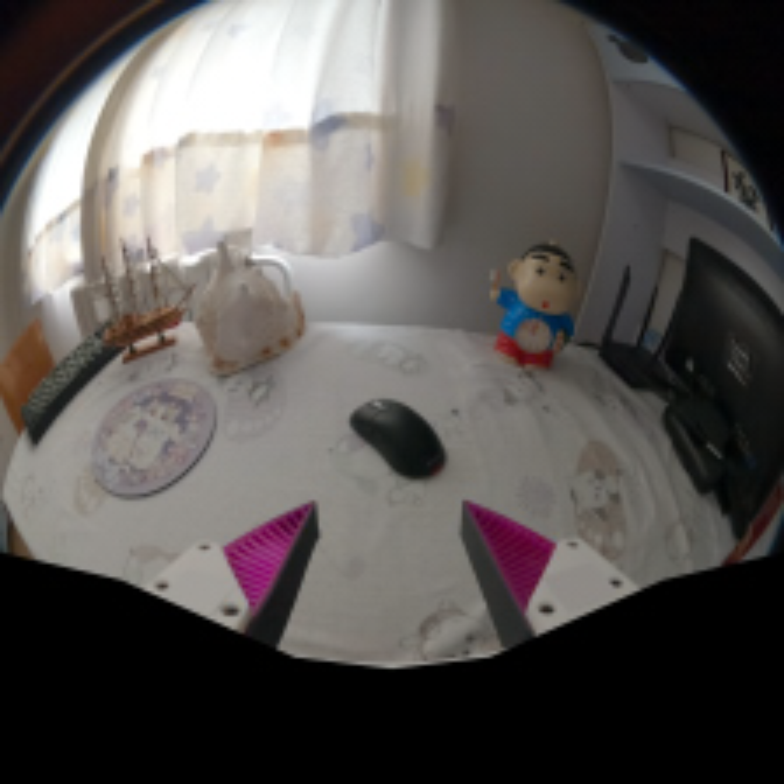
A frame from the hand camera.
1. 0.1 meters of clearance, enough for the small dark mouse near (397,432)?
Yes.
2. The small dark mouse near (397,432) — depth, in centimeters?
Around 33.6 centimeters.
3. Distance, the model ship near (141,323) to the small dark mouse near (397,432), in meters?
The distance is about 0.500 meters.
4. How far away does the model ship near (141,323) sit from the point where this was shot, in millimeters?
Around 406 millimeters.
